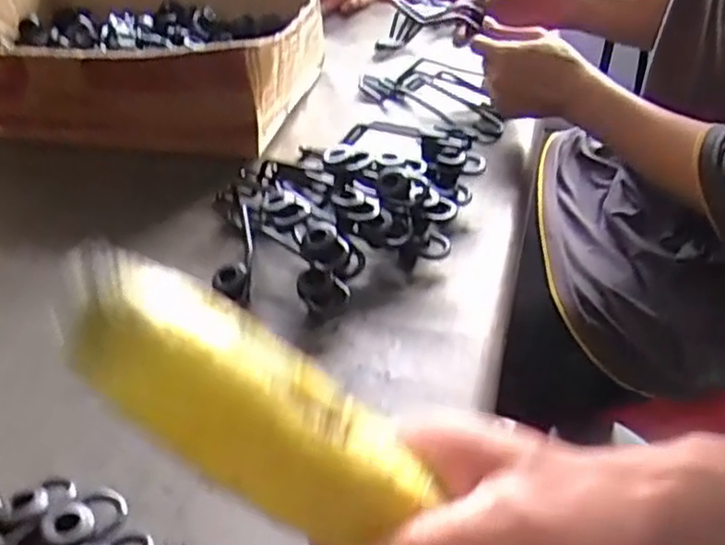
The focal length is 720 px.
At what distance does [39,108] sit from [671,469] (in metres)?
0.769

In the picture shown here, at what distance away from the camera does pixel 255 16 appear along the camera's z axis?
101.3 centimetres

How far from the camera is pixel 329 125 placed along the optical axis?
0.884m

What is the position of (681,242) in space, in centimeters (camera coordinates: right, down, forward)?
(35.8, -3.4, 82.4)

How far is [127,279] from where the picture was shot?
0.246 metres

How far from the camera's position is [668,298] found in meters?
0.814

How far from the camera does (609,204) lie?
3.157ft

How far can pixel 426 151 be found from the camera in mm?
725

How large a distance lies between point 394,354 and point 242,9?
2.139 feet

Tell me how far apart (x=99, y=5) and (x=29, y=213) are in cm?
33.0

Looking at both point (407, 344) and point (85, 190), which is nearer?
point (407, 344)

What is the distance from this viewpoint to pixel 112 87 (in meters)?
0.776

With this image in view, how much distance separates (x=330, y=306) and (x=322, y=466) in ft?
1.184

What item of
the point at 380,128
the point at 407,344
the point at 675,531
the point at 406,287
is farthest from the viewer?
the point at 380,128

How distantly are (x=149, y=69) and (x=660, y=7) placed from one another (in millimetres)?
704

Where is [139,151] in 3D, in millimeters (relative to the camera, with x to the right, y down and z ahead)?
(-261, -141, 838)

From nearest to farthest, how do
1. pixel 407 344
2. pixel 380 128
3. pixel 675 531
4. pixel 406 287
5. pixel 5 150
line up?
pixel 675 531, pixel 407 344, pixel 406 287, pixel 380 128, pixel 5 150

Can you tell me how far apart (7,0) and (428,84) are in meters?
0.570

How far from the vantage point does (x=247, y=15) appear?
1019 millimetres

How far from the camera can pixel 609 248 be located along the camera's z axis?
91.5 cm

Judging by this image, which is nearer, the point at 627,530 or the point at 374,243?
the point at 627,530

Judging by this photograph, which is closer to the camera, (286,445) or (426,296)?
(286,445)

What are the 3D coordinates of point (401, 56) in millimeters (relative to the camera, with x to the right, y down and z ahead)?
(59, -322, 1075)
